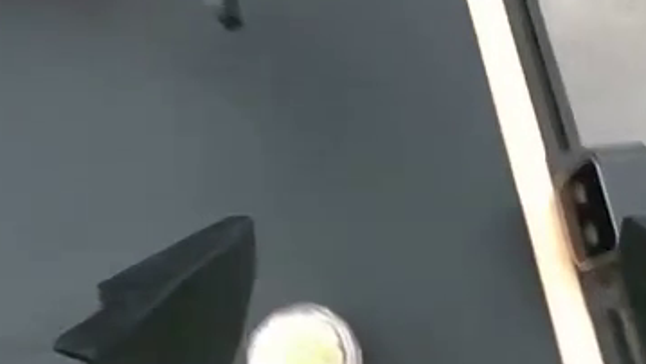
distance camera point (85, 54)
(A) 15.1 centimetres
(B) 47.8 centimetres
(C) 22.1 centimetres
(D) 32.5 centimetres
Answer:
(D) 32.5 centimetres
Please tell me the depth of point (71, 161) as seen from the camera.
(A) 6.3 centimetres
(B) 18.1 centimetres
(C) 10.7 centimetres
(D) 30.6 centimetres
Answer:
(D) 30.6 centimetres
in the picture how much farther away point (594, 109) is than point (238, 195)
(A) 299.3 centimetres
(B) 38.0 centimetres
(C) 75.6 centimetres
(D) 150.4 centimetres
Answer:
(C) 75.6 centimetres
